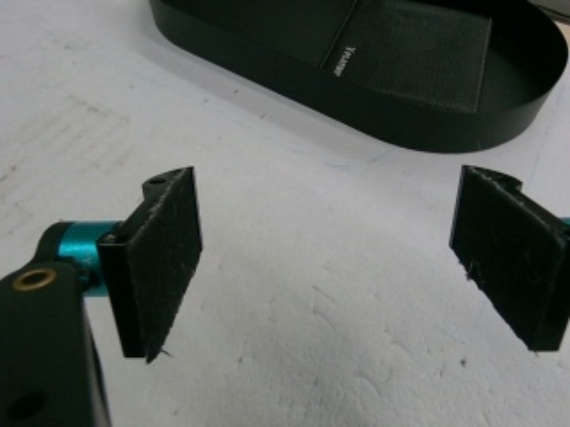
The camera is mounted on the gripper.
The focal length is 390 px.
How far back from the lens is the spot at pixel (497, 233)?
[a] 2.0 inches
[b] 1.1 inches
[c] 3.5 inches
[c] 3.5 inches
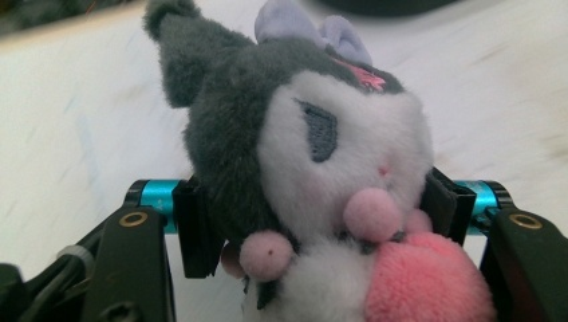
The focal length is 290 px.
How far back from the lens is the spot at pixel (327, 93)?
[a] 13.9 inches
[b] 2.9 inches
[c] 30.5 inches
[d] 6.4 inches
[b] 2.9 inches
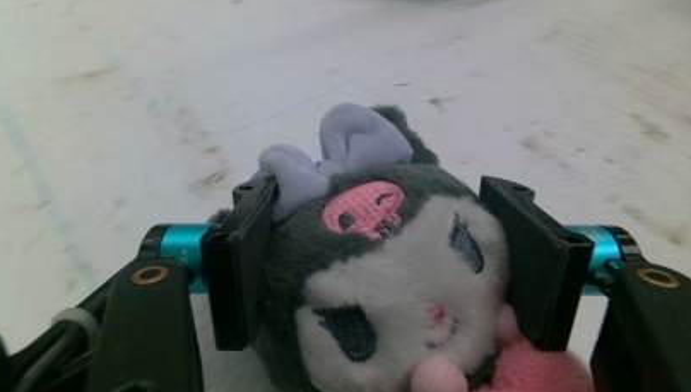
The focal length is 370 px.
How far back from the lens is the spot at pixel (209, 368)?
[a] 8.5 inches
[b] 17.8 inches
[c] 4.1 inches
[c] 4.1 inches
